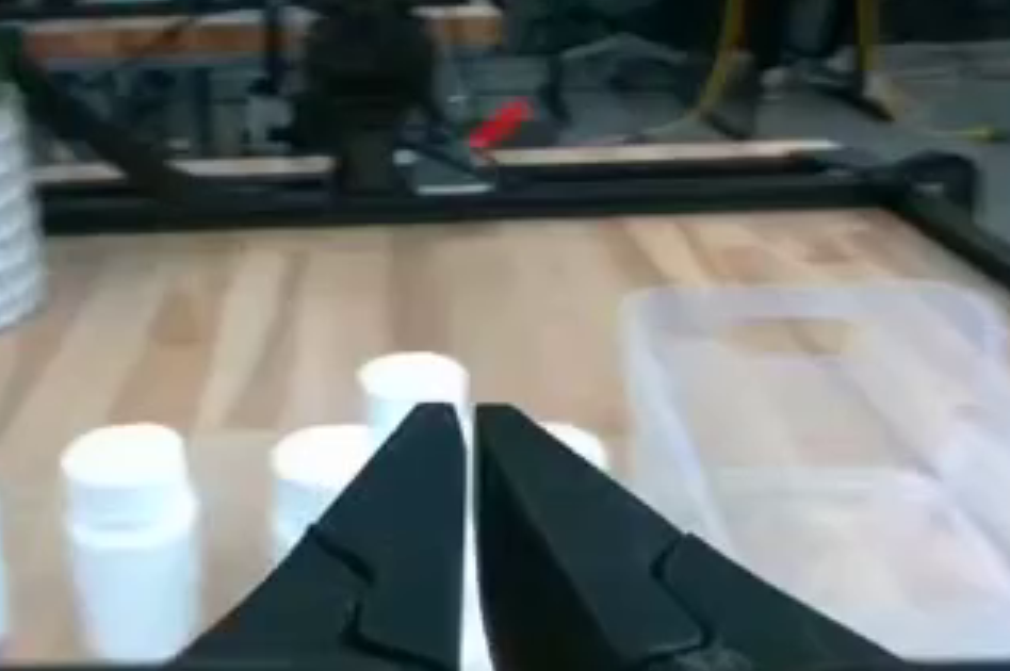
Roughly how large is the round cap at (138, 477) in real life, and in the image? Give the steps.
Real size ~ 3.6 cm
Opposite edges: (65, 477), (186, 477)
Apparent size = 186 - 65 = 121 px
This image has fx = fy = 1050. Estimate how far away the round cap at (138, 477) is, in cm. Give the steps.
Depth = focal length * real size / apparent size = 1050 * 3.6 / 121 = 31.2 cm
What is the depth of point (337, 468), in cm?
31.5
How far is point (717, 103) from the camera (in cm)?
454.6
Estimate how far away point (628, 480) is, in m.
0.433
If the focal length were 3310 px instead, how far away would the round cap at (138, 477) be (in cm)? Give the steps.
Depth = focal length * real size / apparent size = 3310 * 3.6 / 121 = 98.5 cm
